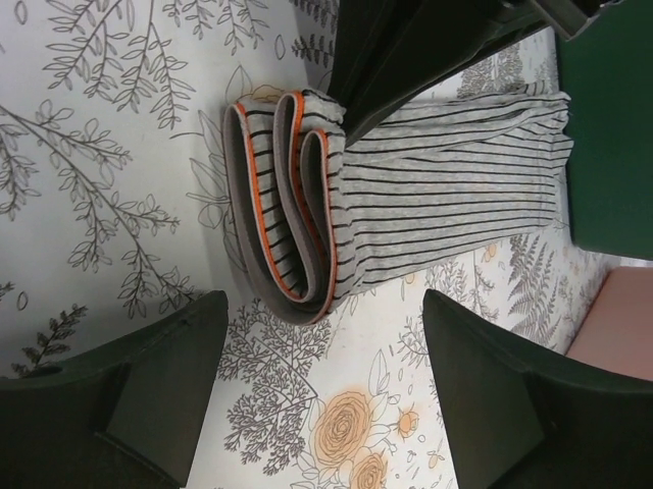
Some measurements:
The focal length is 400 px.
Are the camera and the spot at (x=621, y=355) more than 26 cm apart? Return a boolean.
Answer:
True
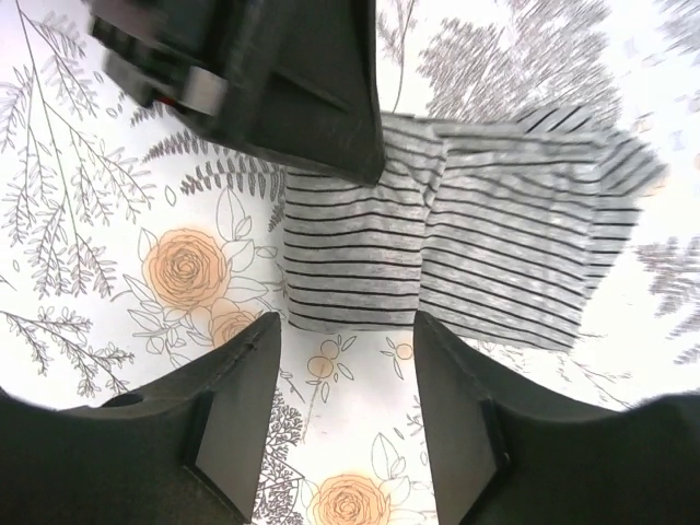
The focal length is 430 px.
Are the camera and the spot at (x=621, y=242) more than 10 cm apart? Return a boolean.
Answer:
True
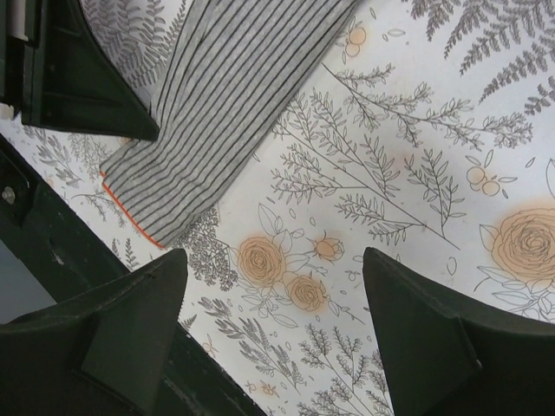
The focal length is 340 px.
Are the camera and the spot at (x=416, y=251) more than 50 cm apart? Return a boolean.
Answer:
False
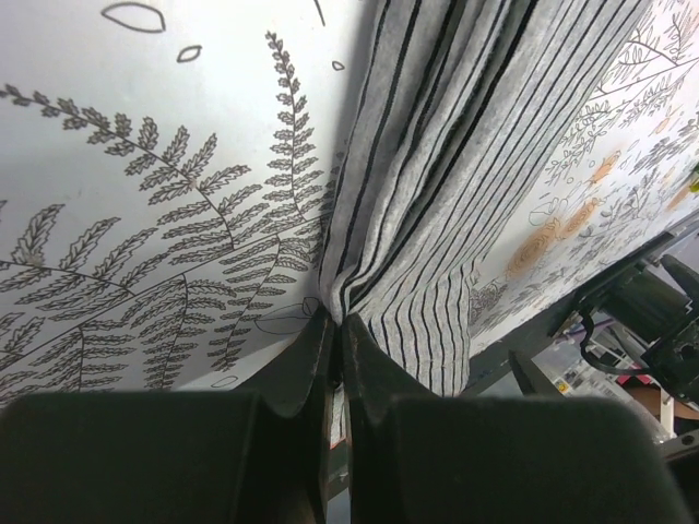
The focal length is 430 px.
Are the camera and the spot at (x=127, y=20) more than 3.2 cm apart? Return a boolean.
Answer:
True
